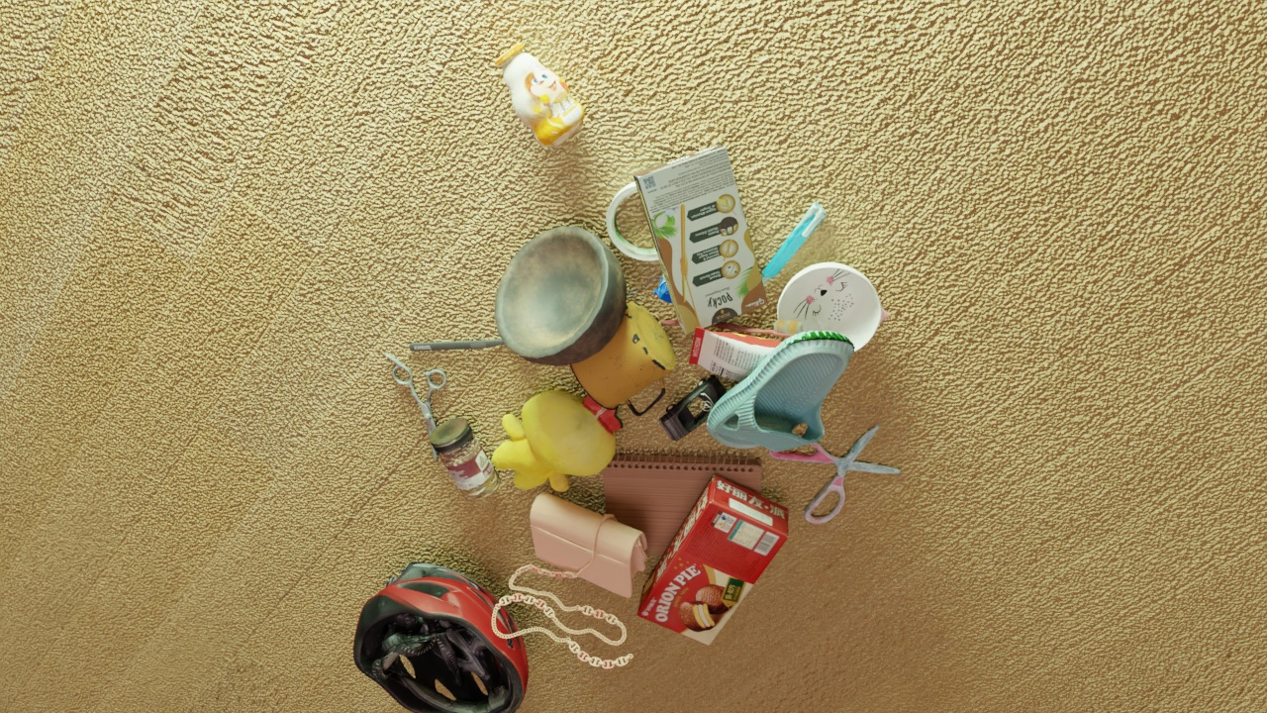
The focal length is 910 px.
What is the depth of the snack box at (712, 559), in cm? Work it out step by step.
Endpoints: (758, 494), (672, 630)
True size: about 21.6 cm
Apparent size = sqrt((758 - 672)^2 + (630 - 494)^2) = 161 px
Depth = focal length * true size / apparent size = 910 * 21.6 / 161 = 122.1 cm
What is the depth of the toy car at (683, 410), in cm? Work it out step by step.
Endpoints: (665, 431), (723, 385)
True size: about 9.2 cm
Apparent size = sqrt((723 - 665)^2 + (431 - 385)^2) = 74 px
Depth = focal length * true size / apparent size = 910 * 9.2 / 74 = 113.1 cm
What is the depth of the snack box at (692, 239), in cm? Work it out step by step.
Endpoints: (679, 160), (724, 321)
True size: about 18.7 cm
Apparent size = sqrt((724 - 679)^2 + (321 - 160)^2) = 167 px
Depth = focal length * true size / apparent size = 910 * 18.7 / 167 = 101.9 cm
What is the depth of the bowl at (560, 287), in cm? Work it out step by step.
Endpoints: (561, 226), (561, 366)
True size: about 16.1 cm
Apparent size = 366 - 226 = 140 px
Depth = focal length * true size / apparent size = 910 * 16.1 / 140 = 104.7 cm
